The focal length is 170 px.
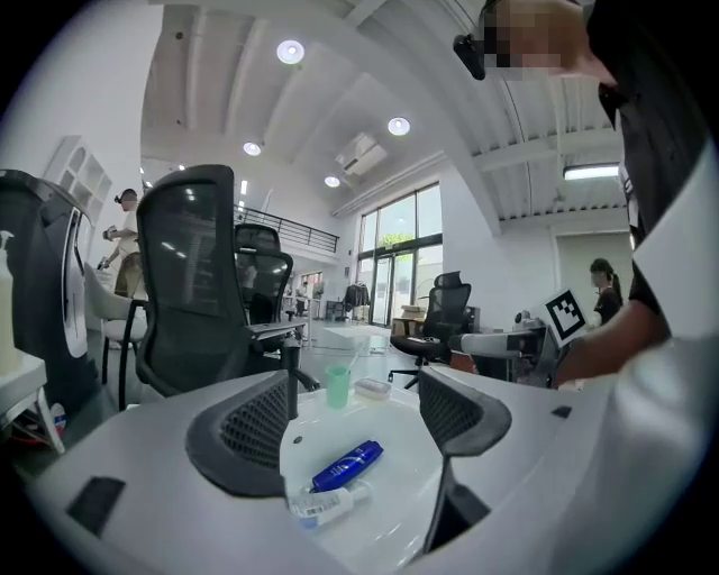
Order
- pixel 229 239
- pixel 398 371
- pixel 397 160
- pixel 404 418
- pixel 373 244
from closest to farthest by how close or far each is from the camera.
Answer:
pixel 229 239
pixel 404 418
pixel 398 371
pixel 397 160
pixel 373 244

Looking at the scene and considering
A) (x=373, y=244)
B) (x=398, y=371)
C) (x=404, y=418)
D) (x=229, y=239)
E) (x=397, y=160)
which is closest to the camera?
(x=229, y=239)

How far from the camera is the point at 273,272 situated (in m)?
0.940

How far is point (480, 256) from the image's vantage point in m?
2.998

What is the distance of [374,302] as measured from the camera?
18.243 feet

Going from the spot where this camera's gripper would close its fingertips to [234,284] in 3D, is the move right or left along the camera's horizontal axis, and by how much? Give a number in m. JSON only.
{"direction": "left", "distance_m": 0.254}

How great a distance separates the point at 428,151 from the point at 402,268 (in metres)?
3.507

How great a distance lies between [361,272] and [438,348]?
5196 mm

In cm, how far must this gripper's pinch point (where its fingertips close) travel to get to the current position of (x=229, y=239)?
33.1

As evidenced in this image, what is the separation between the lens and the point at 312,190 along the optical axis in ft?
19.847

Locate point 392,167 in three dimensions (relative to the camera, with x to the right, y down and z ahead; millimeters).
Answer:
(1209, -3838, 4682)

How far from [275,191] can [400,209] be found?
14.580ft

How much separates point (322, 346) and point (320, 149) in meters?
5.633

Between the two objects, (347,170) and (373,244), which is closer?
(347,170)

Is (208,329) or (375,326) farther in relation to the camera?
(375,326)

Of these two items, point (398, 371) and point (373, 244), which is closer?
point (398, 371)

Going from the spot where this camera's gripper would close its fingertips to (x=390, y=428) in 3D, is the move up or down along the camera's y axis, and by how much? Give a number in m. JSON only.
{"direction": "down", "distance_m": 0.310}

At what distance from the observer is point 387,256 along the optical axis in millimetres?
5384

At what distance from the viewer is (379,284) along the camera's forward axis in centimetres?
549.5

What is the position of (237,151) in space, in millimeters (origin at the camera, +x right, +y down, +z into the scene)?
(-3872, -4547, 4017)

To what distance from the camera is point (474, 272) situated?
10.060 feet

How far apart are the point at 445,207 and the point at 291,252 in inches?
196.51

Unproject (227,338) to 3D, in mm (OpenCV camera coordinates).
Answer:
(-290, 116, 326)

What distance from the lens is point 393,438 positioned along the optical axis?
1.121 ft

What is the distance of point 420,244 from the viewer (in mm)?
4371

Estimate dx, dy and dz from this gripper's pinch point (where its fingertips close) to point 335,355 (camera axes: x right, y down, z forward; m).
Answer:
(-0.270, 0.864, 2.094)

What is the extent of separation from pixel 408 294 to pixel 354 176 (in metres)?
4.507
